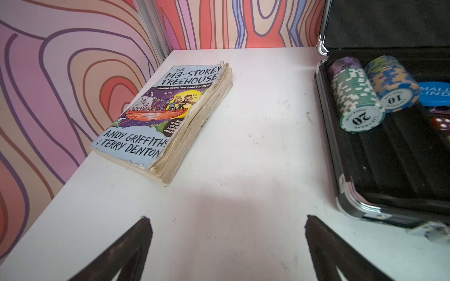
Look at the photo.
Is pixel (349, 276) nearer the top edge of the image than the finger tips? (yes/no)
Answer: No.
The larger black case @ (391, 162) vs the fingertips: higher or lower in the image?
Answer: The larger black case @ (391, 162) is higher in the image.
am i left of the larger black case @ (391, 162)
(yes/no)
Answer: Yes.
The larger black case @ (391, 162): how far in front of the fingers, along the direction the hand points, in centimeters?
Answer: Around 6.9 centimeters to go.
